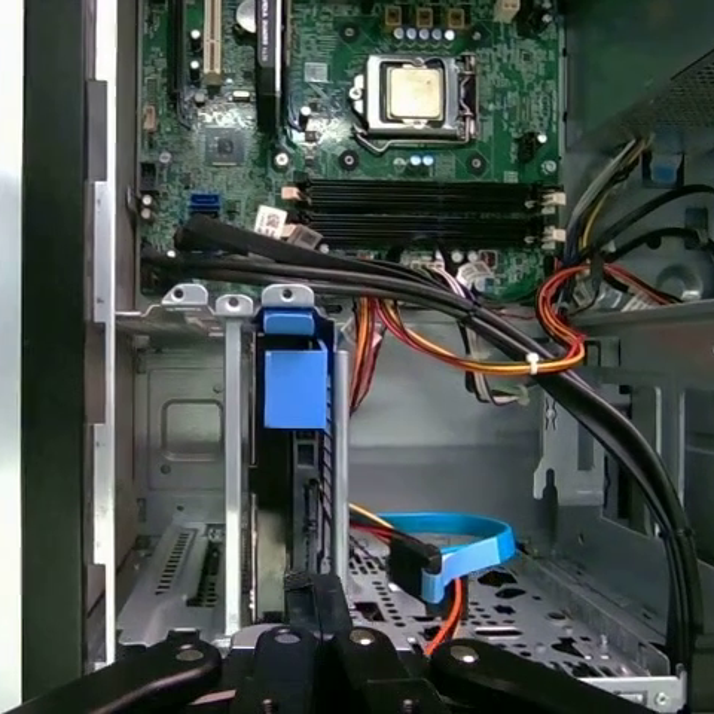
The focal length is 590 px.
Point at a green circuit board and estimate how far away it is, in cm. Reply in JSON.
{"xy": [332, 33], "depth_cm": 33.6}
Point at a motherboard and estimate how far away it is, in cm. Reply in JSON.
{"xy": [391, 130], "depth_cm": 33.3}
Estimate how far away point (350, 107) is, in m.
0.336
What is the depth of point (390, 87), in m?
0.333
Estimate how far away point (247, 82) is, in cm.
33.2
